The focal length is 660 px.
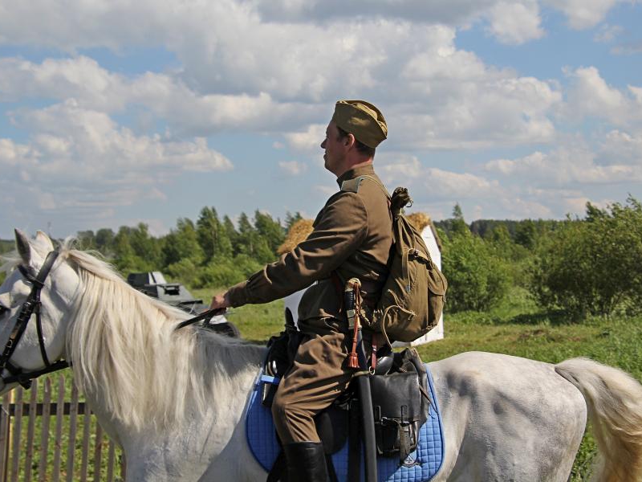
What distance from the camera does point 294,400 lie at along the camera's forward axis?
304 cm

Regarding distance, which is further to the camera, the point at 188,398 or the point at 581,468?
the point at 581,468

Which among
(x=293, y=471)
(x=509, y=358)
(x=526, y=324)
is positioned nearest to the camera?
(x=293, y=471)

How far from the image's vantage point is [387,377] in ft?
10.6

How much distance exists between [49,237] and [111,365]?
826mm

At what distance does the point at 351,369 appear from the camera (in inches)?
124

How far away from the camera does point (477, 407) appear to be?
3.28 meters

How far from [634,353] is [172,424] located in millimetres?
10701

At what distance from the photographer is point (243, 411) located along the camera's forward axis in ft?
10.6

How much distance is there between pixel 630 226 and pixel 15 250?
23674 mm

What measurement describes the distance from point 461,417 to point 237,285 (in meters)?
1.29

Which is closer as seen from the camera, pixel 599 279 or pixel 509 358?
pixel 509 358

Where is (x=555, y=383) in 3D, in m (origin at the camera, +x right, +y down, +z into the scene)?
(1.21, 0.74, 3.40)

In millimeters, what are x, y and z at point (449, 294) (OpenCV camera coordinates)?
(5719, 2370, 29184)

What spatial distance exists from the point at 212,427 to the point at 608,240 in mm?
23265

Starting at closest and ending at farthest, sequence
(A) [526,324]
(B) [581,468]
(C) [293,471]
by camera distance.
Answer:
(C) [293,471], (B) [581,468], (A) [526,324]

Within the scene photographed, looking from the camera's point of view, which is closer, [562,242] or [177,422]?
[177,422]

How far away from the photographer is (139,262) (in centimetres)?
5879

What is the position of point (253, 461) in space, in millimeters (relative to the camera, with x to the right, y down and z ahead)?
(-321, 1055, 3154)

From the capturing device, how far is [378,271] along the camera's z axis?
324 centimetres

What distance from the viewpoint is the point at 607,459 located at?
3.42m

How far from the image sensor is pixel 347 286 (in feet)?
10.3

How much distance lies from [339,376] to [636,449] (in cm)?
159
